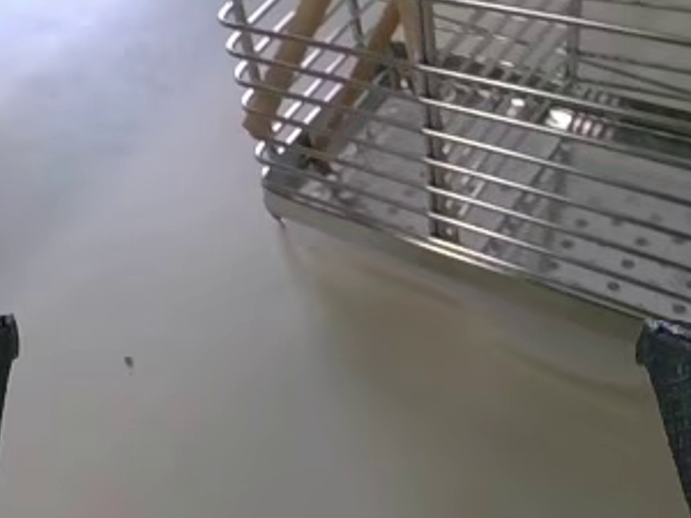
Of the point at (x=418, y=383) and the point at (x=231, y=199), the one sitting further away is the point at (x=231, y=199).
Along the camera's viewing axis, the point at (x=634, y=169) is 31.8cm out.
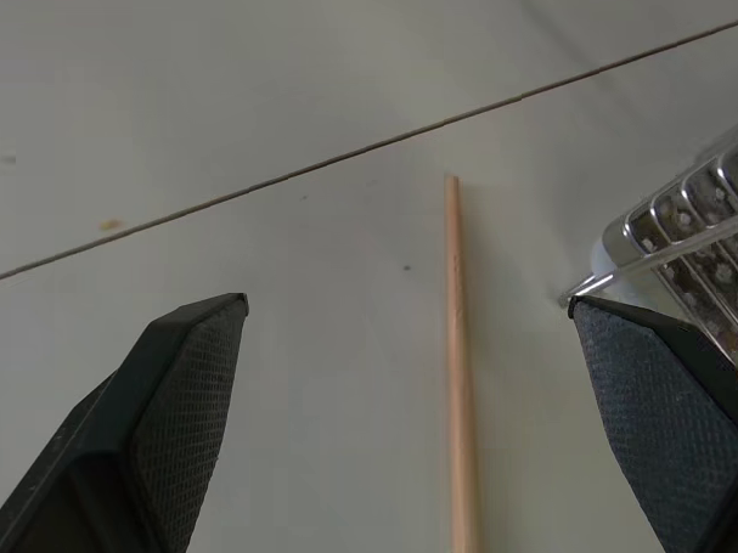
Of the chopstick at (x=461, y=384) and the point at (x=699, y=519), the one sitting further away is the chopstick at (x=461, y=384).
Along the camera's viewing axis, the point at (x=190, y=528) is 7.2cm out.
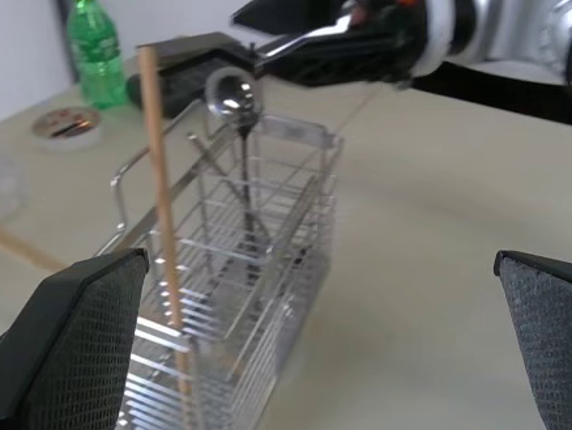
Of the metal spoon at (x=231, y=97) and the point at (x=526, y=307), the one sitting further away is the metal spoon at (x=231, y=97).
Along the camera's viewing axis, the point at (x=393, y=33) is 28.9cm out.
